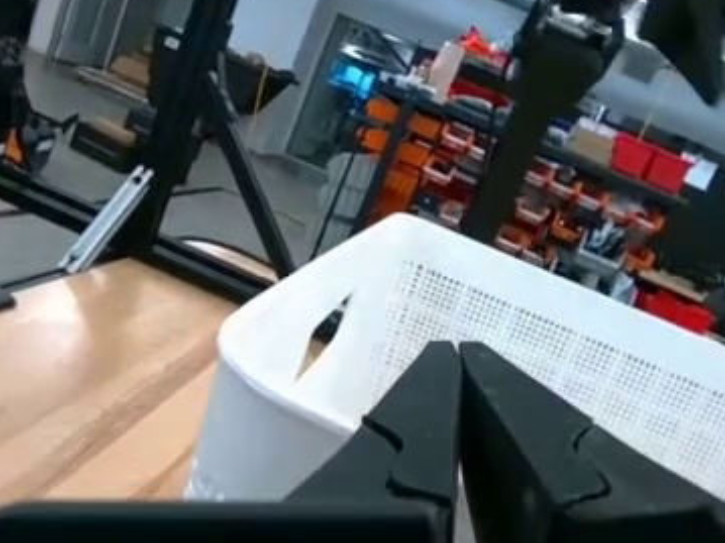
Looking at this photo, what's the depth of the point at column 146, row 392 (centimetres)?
51.0 centimetres
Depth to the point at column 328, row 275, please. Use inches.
8.7 inches
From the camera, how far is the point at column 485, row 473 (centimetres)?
8.0 centimetres
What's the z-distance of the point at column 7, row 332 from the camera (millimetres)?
514 millimetres
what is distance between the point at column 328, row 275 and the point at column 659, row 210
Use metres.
2.050 metres
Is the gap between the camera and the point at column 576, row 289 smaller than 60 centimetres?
yes
